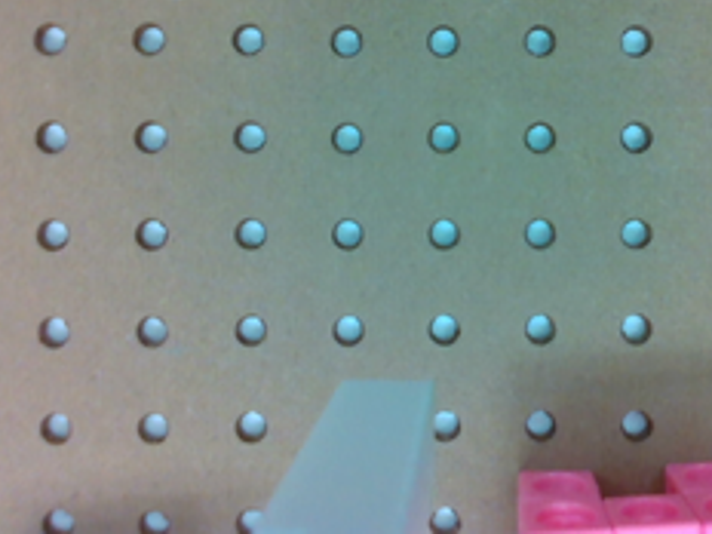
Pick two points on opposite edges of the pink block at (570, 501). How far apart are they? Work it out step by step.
Physical span ≈ 1.9 cm
Edge pixels: (520, 501), (599, 501)
Span in pixels = 599 − 520 = 79 px
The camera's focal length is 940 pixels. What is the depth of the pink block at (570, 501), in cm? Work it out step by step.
Depth = focal length × physical span ÷ span in pixels = 940 × 1.9 ÷ 79 = 22.6 cm
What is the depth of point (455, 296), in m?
0.248
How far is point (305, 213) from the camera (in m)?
0.247
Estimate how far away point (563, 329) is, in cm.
24.8
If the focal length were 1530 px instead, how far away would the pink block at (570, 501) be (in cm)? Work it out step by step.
Depth = focal length × physical span ÷ span in pixels = 1530 × 1.9 ÷ 79 = 36.8 cm
